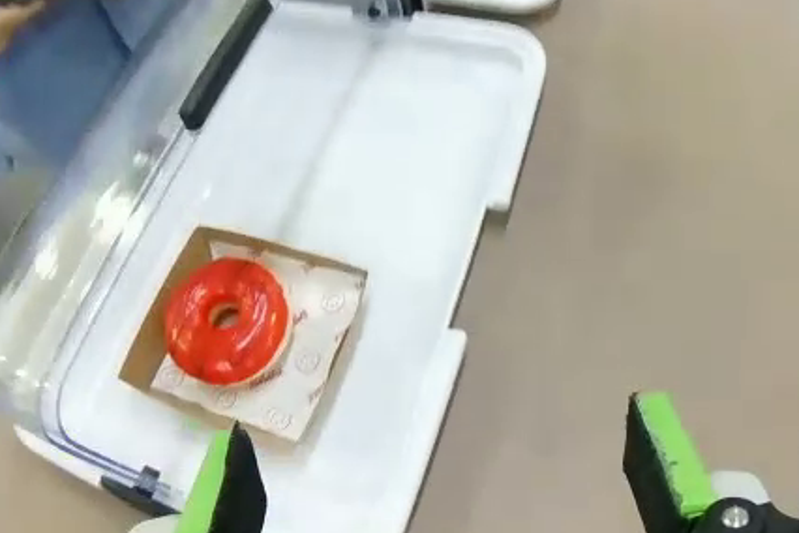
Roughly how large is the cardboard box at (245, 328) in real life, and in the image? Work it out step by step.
Physical span ~ 13.5 cm
Edge pixels: (207, 421), (280, 245)
Apparent span = sqrt((280 - 207)**2 + (421 - 245)**2) = 191 px
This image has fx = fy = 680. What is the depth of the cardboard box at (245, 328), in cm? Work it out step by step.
Depth = focal length * physical span / apparent span = 680 * 13.5 / 191 = 48.1 cm
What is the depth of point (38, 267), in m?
0.33
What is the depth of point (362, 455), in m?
0.42
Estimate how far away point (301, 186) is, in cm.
54.0
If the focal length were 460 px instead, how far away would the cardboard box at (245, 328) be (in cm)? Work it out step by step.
Depth = focal length * physical span / apparent span = 460 * 13.5 / 191 = 32.5 cm
